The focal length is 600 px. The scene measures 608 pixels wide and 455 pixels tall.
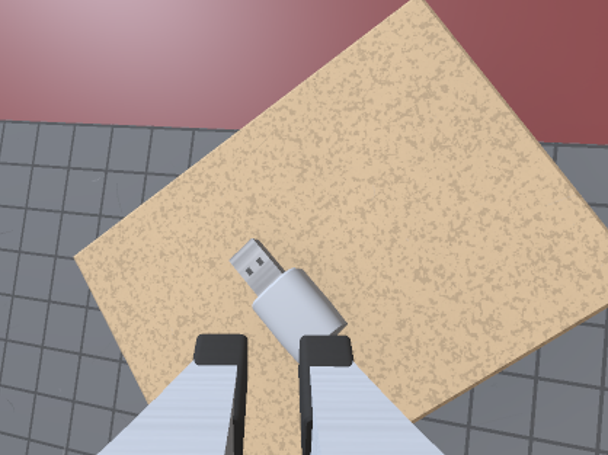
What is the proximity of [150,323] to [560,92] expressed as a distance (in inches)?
5.80

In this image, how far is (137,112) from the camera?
241 millimetres

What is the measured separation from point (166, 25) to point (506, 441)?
7.80 inches

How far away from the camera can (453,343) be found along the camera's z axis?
0.14m

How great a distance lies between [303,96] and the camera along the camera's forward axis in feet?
0.50

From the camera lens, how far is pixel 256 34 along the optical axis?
9.03 inches

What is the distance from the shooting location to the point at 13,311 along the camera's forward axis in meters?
0.25

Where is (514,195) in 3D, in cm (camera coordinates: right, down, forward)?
(4.7, -0.7, 13.5)

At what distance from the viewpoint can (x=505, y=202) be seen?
13.6 cm

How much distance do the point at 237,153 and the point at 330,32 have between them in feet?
0.29

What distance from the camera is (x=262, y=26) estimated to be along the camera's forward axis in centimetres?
22.9

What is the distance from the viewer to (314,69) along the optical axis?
0.726 ft

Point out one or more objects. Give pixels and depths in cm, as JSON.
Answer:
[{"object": "box", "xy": [374, 228], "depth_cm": 14.3}, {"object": "plug", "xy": [285, 298], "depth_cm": 13.5}]

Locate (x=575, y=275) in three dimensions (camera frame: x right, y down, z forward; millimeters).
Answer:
(58, 10, 130)
